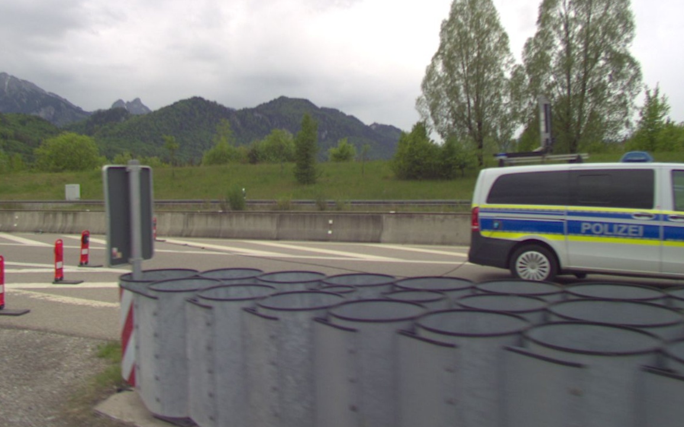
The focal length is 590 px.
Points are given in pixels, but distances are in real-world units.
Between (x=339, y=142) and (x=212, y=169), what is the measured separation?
532 inches

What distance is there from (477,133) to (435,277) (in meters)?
35.8

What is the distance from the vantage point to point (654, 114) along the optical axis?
5192cm

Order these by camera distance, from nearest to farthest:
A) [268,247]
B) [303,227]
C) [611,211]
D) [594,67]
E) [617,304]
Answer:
1. [617,304]
2. [611,211]
3. [268,247]
4. [303,227]
5. [594,67]

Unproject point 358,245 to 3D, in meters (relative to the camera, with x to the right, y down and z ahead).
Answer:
(0.48, 0.91, 17.54)

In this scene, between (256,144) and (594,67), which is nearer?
(594,67)

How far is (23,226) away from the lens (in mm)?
22968

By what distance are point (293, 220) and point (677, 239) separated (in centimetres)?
1178

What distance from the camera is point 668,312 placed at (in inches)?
311

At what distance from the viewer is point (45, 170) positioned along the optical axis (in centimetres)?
6464

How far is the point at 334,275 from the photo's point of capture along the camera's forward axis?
35.4 ft

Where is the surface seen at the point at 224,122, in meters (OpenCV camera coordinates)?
(-13.51, -10.18, 66.68)

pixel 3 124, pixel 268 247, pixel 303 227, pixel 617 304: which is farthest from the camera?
pixel 3 124

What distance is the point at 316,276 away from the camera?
10.7 meters

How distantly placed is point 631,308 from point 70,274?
359 inches

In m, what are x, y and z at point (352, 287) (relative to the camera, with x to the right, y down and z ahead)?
(0.16, 1.13, 9.42)

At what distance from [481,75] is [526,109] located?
438cm

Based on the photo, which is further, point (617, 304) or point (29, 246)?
point (29, 246)

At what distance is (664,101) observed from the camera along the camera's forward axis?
5169 cm

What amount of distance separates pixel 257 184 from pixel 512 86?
68.4 feet

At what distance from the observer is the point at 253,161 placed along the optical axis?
6239cm

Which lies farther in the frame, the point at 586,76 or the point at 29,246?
the point at 586,76

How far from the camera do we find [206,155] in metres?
63.7
